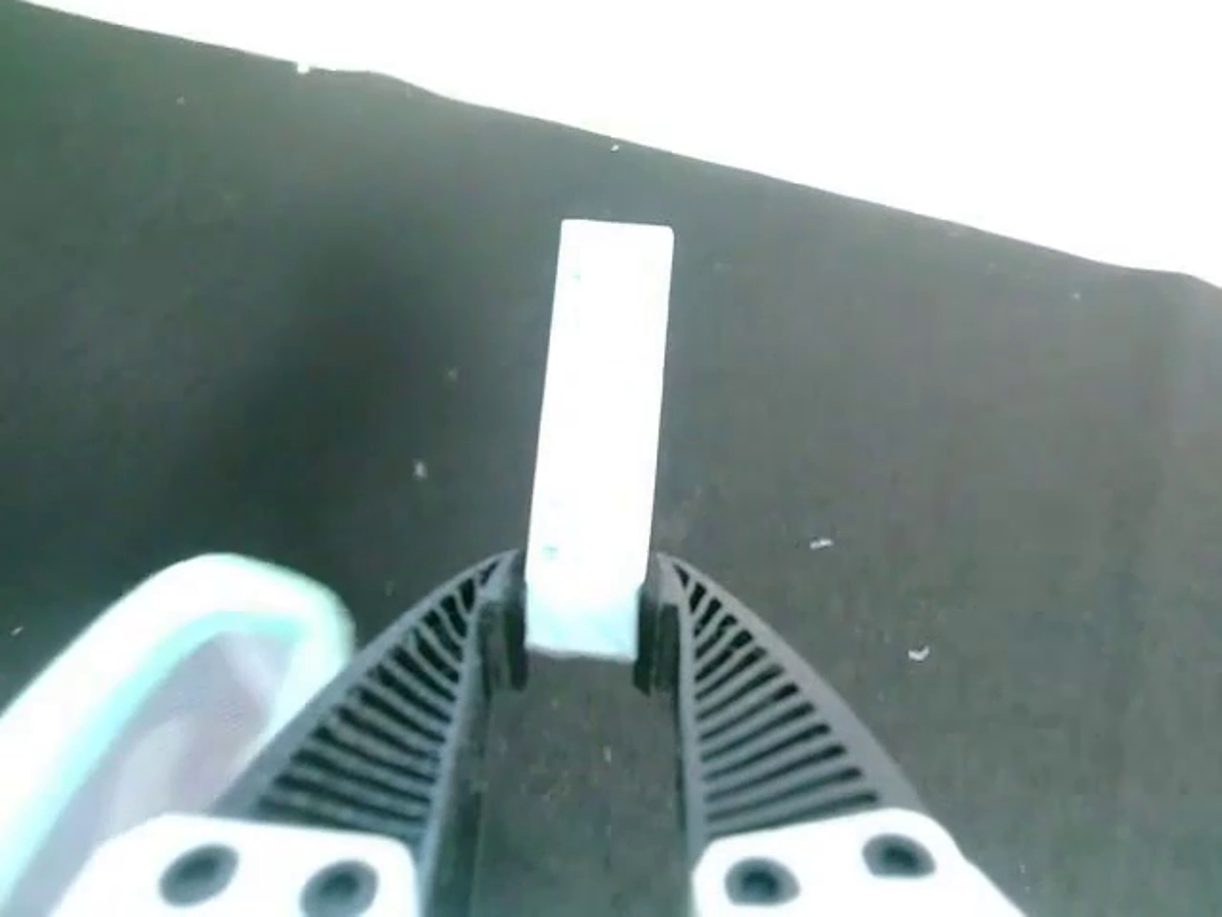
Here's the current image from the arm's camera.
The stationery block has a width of 19 millimetres.
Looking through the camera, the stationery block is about 136 millimetres away.
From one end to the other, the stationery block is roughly 71 millimetres.
